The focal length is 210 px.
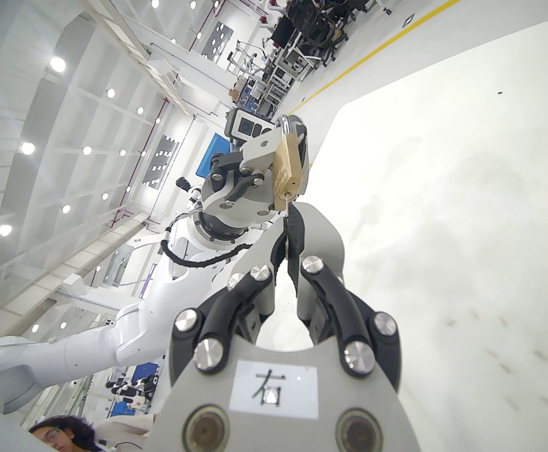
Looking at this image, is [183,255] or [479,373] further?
[183,255]

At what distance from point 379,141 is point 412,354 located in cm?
35.6

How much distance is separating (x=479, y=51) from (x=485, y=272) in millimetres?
333

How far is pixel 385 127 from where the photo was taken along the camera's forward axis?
1.319ft

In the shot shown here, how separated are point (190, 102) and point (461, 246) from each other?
7731mm

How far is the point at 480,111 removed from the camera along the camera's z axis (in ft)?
0.82

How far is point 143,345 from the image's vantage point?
33.8 cm

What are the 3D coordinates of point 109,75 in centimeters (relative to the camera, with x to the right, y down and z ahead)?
(-395.5, -322.2, 426.2)

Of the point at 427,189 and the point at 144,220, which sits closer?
the point at 427,189

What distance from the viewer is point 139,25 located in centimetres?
438.5

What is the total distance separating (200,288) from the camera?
0.33 m

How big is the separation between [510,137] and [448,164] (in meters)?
0.06

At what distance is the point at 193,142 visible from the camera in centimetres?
645.4

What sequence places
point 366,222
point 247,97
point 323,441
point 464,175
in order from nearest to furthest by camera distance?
1. point 323,441
2. point 464,175
3. point 366,222
4. point 247,97

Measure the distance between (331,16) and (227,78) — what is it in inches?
130.07

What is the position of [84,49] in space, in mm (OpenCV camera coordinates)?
(-3954, -3337, 3556)

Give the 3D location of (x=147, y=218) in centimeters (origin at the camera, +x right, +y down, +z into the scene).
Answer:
(-443.9, 5.4, 654.7)

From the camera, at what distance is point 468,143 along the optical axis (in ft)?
0.81

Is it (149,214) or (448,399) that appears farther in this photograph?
(149,214)

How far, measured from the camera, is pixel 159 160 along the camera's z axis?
634.2cm

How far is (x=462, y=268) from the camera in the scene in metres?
0.20

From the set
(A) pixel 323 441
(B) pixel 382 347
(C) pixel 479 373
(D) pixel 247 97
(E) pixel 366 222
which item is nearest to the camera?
(A) pixel 323 441

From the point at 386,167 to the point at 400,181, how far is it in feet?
0.17
